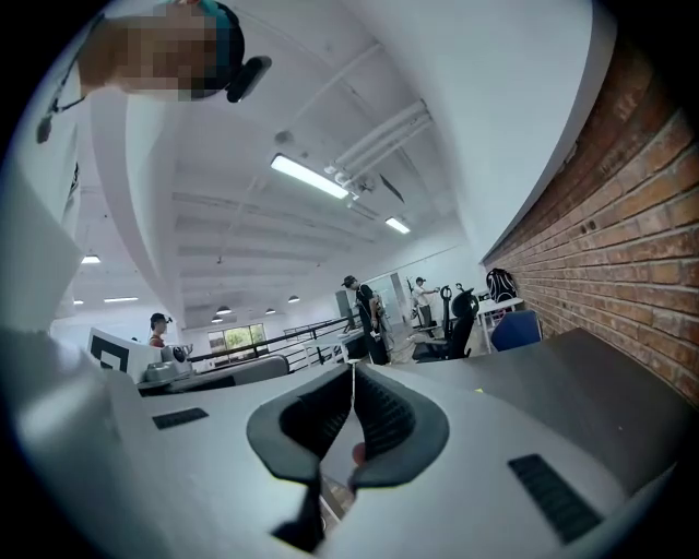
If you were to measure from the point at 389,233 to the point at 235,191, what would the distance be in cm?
479.2

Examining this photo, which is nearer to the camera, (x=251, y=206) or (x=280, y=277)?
(x=251, y=206)

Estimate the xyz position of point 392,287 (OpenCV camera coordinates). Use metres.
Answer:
(1.322, 0.166, 5.747)

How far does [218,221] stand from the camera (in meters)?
2.710

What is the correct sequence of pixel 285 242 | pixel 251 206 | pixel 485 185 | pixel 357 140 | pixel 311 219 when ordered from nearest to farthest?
pixel 485 185 → pixel 357 140 → pixel 251 206 → pixel 311 219 → pixel 285 242

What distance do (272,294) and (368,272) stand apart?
3867 mm

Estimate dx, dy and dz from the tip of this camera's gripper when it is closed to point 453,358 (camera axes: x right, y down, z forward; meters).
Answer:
(0.734, 0.505, 0.947)

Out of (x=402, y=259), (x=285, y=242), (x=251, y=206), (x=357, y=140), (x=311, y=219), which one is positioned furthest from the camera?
(x=402, y=259)

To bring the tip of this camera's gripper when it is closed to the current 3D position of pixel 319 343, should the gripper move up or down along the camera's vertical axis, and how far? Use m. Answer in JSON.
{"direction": "down", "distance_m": 1.159}

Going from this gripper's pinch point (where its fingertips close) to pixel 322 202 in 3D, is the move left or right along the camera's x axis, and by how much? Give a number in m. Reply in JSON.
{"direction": "left", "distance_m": 0.693}

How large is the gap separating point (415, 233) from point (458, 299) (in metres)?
4.744

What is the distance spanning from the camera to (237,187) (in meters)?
2.144

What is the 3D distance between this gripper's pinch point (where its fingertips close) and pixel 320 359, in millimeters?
4156

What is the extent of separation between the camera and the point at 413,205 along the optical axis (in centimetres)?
389.1

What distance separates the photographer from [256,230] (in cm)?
371.0

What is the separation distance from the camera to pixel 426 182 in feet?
9.791

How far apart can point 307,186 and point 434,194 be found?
9.414ft

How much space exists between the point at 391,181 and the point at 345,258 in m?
3.674

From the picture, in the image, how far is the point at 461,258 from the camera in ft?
14.713

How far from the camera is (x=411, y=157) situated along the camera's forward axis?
7.460 feet

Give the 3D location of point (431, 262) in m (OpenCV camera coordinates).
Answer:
(2.479, -0.661, 5.043)

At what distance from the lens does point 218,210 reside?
2.461m

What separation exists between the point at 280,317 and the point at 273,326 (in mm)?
452

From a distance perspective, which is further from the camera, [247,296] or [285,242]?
[247,296]

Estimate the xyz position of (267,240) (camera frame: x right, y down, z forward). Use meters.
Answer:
(-2.434, -1.170, 4.181)

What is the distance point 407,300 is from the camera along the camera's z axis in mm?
5554
